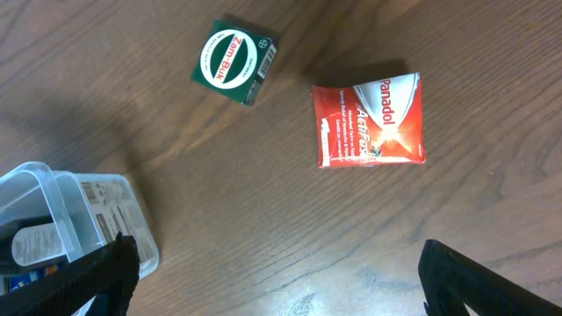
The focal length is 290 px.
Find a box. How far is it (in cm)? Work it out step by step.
Location: (239, 52)
Endpoints: (203, 47), (265, 75)
Size in pixels = sqrt((265 - 203)**2 + (75 - 47)**2) = 68 px
True size ~ 6.4 cm
Depth = focal length * true size / size in pixels = 290 * 6.4 / 68 = 27.3 cm
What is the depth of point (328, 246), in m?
0.260
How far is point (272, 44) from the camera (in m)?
0.261
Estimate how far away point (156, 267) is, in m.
0.299
